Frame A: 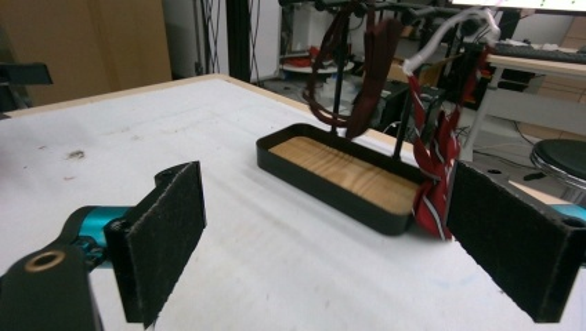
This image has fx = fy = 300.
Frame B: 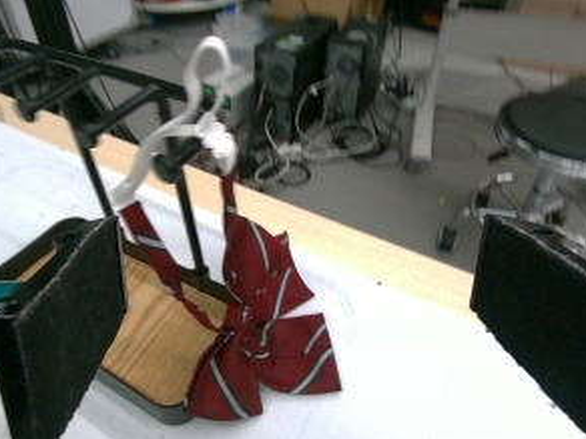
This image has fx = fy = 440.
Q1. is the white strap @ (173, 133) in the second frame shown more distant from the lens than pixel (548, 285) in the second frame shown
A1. yes

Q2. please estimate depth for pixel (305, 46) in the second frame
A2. 1.497 metres

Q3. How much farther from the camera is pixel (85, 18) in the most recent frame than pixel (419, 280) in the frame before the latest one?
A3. 1.764 metres

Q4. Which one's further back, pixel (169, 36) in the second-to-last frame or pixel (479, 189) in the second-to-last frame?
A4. pixel (169, 36) in the second-to-last frame

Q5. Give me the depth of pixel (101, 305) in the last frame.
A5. 0.084 metres

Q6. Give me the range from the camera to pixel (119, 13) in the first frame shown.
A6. 1.594 metres

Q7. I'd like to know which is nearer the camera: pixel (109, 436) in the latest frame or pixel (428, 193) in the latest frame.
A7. pixel (109, 436) in the latest frame

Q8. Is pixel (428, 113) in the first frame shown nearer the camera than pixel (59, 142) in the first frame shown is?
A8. no

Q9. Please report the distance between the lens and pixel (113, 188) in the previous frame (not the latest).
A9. 0.320 metres

